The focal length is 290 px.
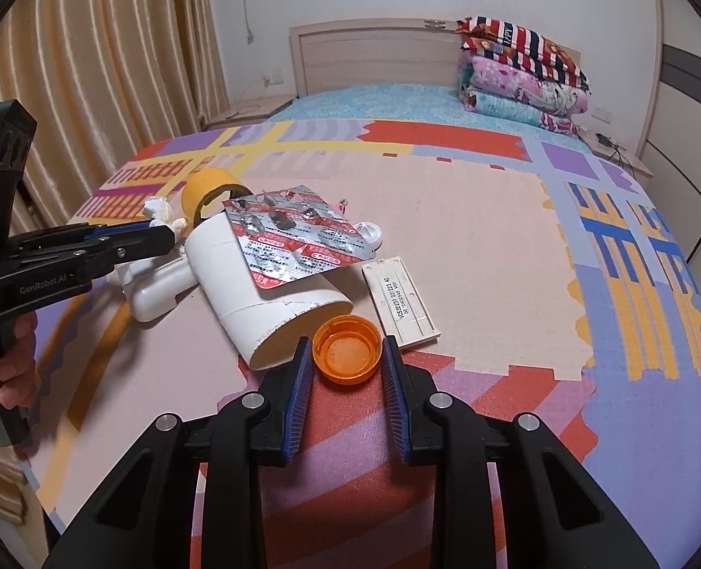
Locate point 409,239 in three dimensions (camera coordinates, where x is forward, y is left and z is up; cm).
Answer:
(17.8, -3.7, 2.8)

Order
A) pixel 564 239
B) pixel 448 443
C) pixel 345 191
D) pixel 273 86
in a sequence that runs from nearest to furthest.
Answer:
pixel 448 443
pixel 564 239
pixel 345 191
pixel 273 86

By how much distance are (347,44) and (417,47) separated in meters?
0.42

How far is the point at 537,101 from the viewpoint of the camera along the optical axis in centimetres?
91.8

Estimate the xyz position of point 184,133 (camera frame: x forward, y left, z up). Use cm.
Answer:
(141.3, 104.1, 93.7)

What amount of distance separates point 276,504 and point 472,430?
87 mm

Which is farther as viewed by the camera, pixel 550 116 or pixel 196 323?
pixel 550 116

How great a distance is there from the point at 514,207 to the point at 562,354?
120 mm

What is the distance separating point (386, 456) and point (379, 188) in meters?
0.18

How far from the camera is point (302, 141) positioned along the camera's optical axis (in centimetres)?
29.1

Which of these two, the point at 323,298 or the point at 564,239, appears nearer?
the point at 323,298

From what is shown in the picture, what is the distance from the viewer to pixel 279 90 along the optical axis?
167.4 cm

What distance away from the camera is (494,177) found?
0.21m

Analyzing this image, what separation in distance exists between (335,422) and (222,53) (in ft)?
7.87

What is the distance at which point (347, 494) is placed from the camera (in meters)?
0.09

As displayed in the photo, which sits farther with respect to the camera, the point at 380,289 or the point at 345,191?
the point at 345,191

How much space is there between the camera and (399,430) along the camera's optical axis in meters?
0.07

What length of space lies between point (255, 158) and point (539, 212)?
27.4 centimetres

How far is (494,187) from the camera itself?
0.21 m

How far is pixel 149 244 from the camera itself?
0.14 metres

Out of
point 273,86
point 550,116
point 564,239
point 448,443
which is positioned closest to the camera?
point 448,443

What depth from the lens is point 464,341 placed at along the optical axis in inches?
5.18

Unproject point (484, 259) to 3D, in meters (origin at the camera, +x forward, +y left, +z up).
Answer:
(0.161, -0.081, 0.015)
